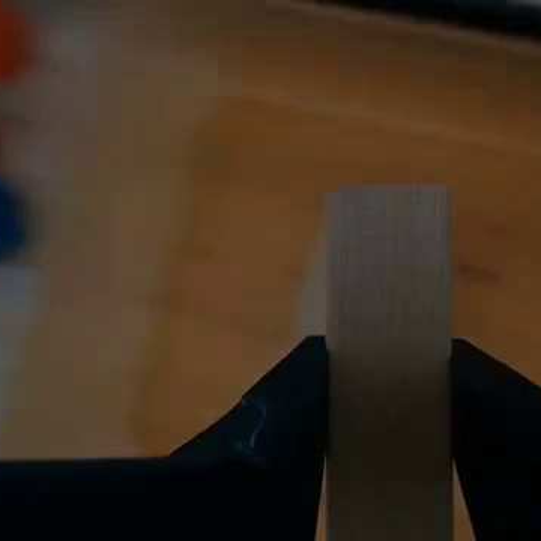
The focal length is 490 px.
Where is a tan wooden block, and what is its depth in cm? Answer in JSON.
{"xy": [386, 325], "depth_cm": 9.5}
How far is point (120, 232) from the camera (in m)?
0.222
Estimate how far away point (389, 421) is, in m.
0.093
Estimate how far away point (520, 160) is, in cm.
19.9
